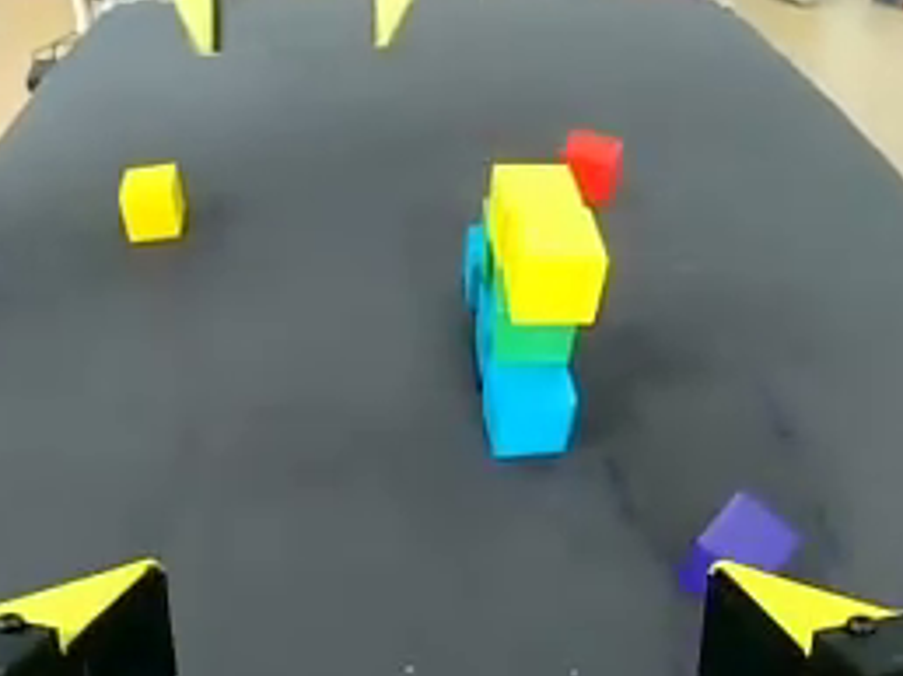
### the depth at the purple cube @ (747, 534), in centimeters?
Its depth is about 23.2 centimeters.

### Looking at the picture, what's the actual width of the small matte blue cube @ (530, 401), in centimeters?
Something like 3.5 centimeters.

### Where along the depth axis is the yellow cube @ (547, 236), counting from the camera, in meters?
0.251 meters.

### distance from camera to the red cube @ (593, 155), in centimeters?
Depth: 41.3 centimeters.

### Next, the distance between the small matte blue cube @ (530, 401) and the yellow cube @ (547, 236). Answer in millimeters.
Close to 64 millimeters.

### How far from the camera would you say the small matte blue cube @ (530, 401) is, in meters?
Approximately 0.276 meters.

